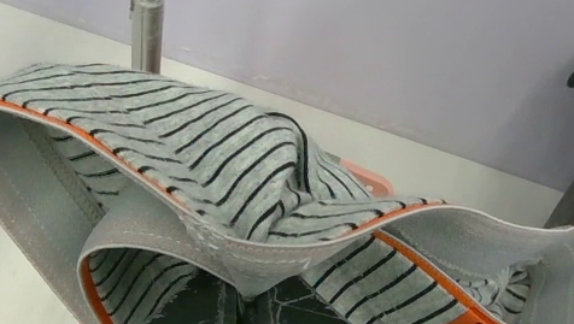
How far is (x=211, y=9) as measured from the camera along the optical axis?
2.212 feet

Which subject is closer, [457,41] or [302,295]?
[302,295]

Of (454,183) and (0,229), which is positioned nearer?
(0,229)

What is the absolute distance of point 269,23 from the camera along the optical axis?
0.674 metres

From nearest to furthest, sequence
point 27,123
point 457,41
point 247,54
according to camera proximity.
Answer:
1. point 27,123
2. point 457,41
3. point 247,54

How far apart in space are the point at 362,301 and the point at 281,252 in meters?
0.045

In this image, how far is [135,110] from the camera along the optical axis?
121 mm

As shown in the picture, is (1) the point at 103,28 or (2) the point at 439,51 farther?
(1) the point at 103,28

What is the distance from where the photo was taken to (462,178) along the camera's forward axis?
73.2 cm

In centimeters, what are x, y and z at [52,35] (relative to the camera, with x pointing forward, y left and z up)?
(70.3, 32.3, 17.4)

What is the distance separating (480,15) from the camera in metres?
0.619

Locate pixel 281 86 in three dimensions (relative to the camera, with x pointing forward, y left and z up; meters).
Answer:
(0.736, 0.009, 0.106)

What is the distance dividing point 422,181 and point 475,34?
196mm

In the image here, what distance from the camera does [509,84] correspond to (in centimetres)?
67.3

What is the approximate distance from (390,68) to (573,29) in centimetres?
20.6

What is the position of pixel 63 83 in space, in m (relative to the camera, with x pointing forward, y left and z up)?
(0.124, 0.055, 0.019)

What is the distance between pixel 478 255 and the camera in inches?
6.15

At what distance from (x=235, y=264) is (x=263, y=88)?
655mm

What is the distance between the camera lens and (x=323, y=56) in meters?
0.693

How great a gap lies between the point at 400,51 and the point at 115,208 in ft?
1.953

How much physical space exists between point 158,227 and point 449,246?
0.084 m

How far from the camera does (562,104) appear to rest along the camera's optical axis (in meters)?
0.676

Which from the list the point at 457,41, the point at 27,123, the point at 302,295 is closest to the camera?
the point at 302,295
